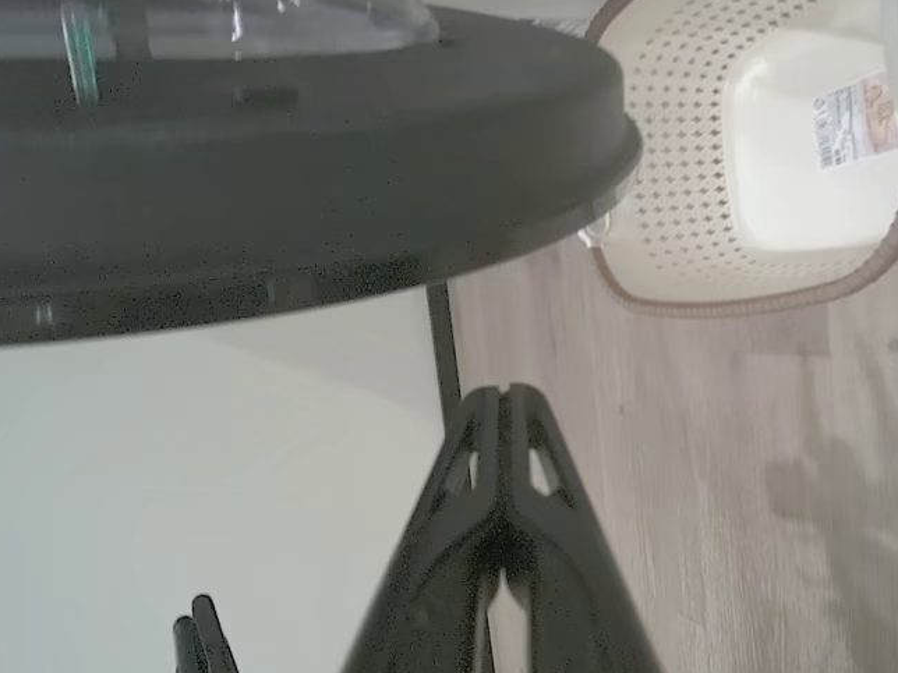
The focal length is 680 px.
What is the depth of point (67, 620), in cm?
105.3
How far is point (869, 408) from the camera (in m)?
0.56
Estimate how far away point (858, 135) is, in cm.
52.9
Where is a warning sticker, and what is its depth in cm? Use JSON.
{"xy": [855, 110], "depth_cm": 52.9}
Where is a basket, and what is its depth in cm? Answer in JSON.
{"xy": [812, 34], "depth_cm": 54.1}
